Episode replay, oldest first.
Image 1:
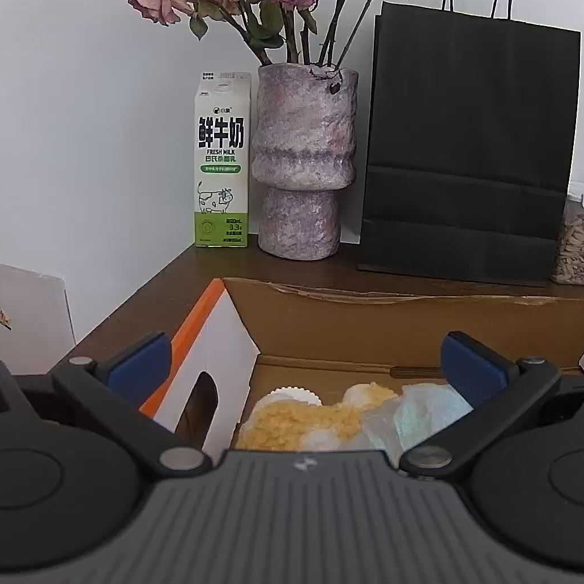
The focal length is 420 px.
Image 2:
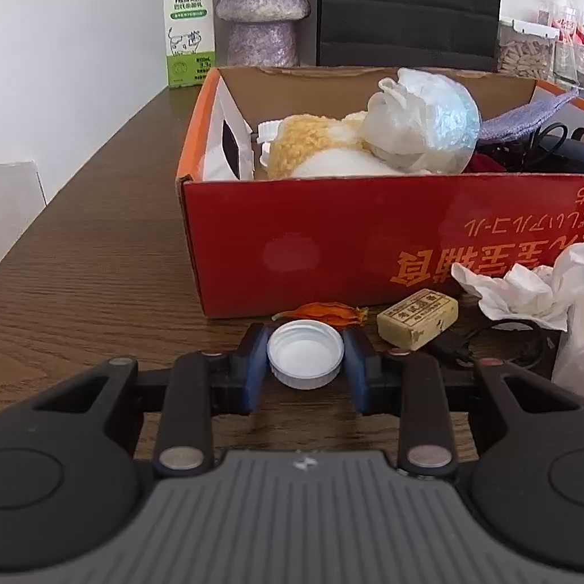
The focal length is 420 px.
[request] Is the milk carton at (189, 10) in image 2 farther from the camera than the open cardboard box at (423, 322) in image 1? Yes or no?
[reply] yes
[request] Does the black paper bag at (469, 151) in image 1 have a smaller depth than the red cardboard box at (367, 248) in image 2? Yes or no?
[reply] no
